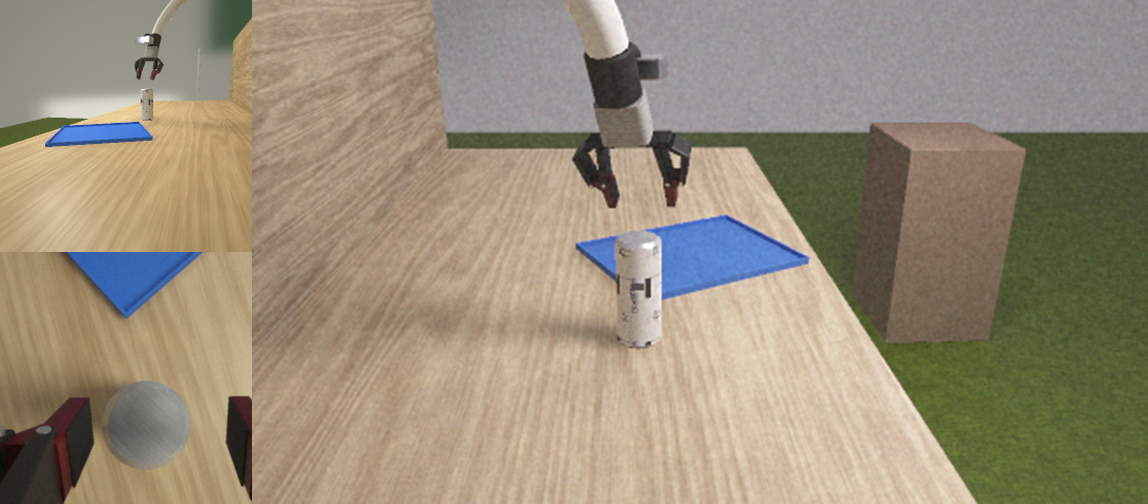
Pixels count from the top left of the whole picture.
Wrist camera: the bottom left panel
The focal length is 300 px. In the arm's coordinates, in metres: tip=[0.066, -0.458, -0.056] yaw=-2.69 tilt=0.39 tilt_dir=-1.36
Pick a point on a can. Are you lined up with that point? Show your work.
Can: at (146, 425)
Where the gripper would land: (154, 413)
Offset right in the image ≈ -0.005 m
Offset up in the image ≈ -0.006 m
Image right, in the arm's axes = (cos(yaw), sin(yaw)) = (cos(-2.69), sin(-2.69)) = (-0.900, -0.436)
Image up, in the arm's axes = (-sin(yaw), cos(yaw)) = (0.436, -0.900)
Move = offset right × image right + offset up × image up = -0.005 × (-0.900, -0.436) + (-0.006) × (0.436, -0.900) = (0.002, 0.008) m
Goal = tip + move = (0.066, -0.458) + (0.002, 0.008) = (0.068, -0.450) m
Length of the move = √(0.002² + 0.008²) = 0.008 m
Lined up (within 0.02 m)? 0.008 < 0.02, so yes
